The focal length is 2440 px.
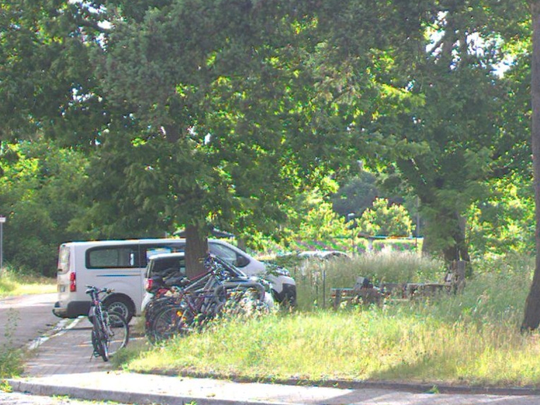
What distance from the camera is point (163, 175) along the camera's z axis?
4315cm

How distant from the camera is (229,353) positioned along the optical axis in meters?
29.8

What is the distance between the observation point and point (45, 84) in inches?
1678

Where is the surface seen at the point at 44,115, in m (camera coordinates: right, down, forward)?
(-3.88, -1.49, 42.38)

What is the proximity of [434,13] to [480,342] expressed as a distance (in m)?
4.17

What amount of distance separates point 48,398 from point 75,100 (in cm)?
1730

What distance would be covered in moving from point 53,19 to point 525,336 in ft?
49.6

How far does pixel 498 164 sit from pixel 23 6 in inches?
774

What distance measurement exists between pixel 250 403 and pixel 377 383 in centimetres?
171

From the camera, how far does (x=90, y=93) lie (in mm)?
44239

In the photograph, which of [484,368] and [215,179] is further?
[215,179]

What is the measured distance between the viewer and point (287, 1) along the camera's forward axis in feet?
87.7

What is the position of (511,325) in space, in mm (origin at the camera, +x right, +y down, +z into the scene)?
(3102, 1567, 31340)

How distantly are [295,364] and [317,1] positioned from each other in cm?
407

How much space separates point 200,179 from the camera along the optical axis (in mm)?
43033

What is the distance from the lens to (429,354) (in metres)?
28.4

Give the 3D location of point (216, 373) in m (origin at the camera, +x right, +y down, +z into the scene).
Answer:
(-0.61, 1.94, 27.96)

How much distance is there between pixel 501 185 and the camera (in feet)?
206

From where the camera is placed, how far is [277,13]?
28.6m
